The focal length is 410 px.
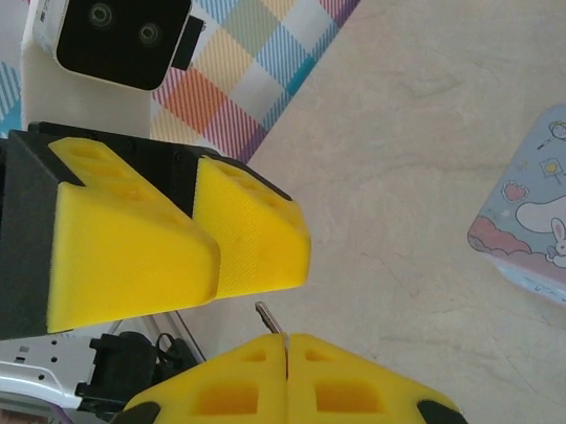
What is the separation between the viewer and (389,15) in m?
0.66

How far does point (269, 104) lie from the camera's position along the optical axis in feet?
2.65

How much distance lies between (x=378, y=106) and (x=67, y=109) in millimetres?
479

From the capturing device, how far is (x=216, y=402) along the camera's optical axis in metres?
0.07

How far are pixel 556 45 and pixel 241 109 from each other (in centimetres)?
51.1

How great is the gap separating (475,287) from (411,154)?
18.3 centimetres

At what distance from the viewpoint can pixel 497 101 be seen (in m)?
0.44

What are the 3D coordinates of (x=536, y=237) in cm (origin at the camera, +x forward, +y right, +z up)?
(27.0, 16.6, -1.6)

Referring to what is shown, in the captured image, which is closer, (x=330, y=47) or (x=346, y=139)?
(x=346, y=139)

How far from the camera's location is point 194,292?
0.10 m

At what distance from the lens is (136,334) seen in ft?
1.57

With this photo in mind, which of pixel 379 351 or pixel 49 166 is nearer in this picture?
pixel 49 166

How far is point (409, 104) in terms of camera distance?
527 millimetres

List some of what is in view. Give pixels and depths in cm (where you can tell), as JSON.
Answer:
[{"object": "small thin silvery metal key", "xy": [269, 316]}, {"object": "pale blue rectangular cartoon-printed tin", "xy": [563, 213], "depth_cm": 26.6}]

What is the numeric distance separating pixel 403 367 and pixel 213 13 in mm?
630

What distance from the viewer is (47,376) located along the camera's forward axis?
1.313 feet

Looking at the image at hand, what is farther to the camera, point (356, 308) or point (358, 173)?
point (358, 173)

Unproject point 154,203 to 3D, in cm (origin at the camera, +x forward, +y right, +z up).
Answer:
(10.3, -3.2, 0.2)
